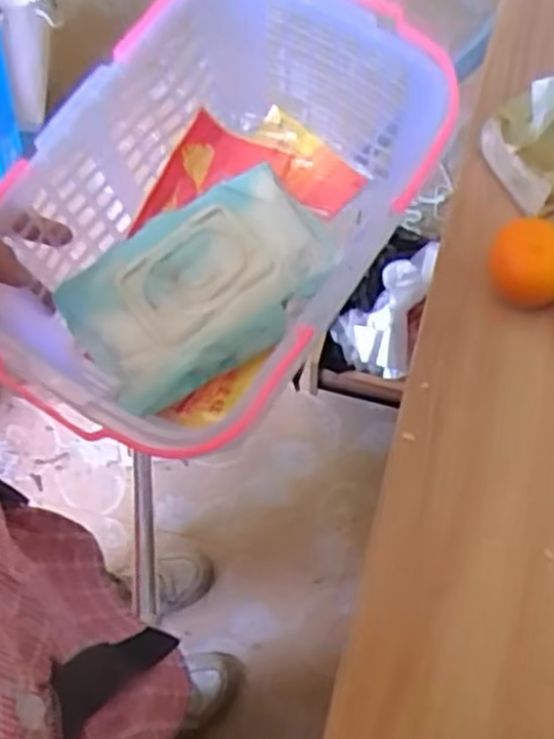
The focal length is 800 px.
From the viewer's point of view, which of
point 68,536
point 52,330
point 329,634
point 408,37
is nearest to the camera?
point 408,37

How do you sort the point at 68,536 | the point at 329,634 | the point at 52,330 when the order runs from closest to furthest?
the point at 52,330
the point at 68,536
the point at 329,634

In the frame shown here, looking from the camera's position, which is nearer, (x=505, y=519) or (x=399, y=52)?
(x=399, y=52)

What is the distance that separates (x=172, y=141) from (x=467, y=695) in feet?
1.59

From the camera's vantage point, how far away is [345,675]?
64.4 cm

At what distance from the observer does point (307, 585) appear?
4.344 feet

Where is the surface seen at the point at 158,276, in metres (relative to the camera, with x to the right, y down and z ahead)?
(-0.080, -0.062, 0.555)

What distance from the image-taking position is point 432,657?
0.63 m

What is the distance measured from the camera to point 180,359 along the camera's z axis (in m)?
0.55

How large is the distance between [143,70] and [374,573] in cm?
41.4

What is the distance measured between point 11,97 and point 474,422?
1024mm

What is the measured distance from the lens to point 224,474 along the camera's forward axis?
138.3 cm

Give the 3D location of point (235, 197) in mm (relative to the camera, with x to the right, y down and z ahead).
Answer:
(-30, -123, 591)

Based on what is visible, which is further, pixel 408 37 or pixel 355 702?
pixel 355 702

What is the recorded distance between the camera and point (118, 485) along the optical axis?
137.8cm

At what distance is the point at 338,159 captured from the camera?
640 mm

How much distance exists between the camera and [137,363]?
0.55 meters

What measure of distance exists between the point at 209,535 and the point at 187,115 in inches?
34.89

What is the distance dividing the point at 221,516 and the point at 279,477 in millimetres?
119

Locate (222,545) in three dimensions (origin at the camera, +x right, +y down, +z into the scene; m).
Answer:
(-0.092, 0.300, 1.348)

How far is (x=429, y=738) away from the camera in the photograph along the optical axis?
614mm

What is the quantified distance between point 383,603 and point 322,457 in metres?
0.73

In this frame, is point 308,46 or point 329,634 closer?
point 308,46
